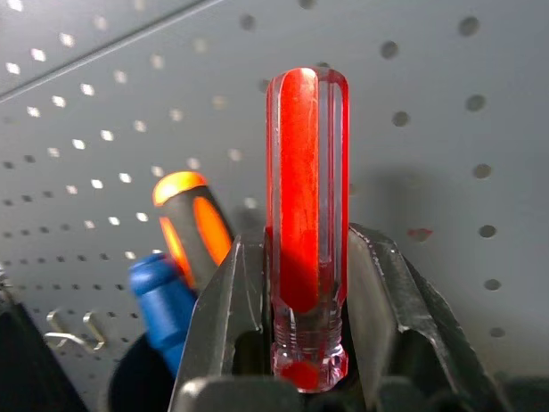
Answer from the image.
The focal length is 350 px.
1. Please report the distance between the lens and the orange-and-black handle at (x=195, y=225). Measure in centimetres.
Roughly 14.0cm.
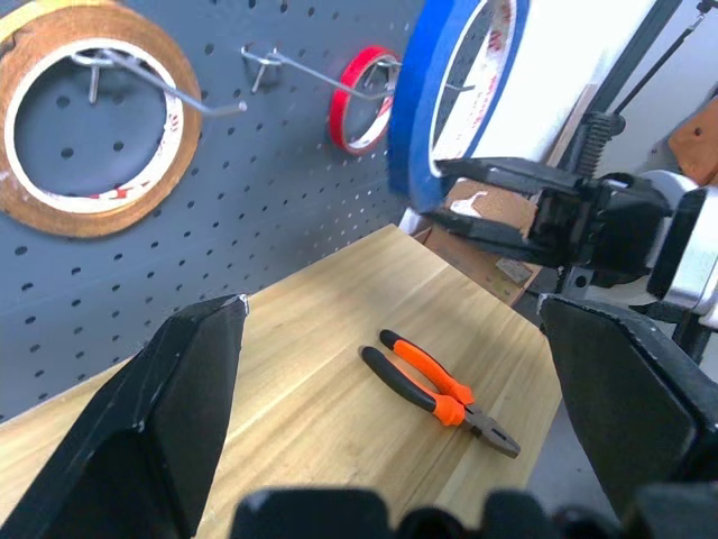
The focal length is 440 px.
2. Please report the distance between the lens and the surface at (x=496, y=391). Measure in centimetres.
Roughly 43.2cm.
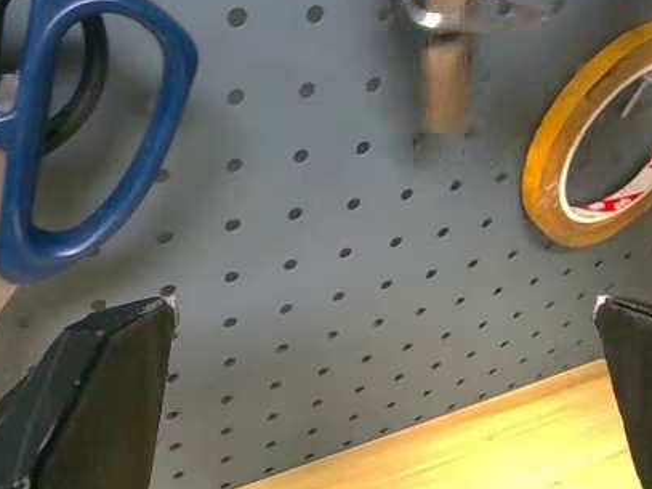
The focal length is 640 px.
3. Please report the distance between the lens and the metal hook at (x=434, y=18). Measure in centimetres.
Roughly 17.8cm.
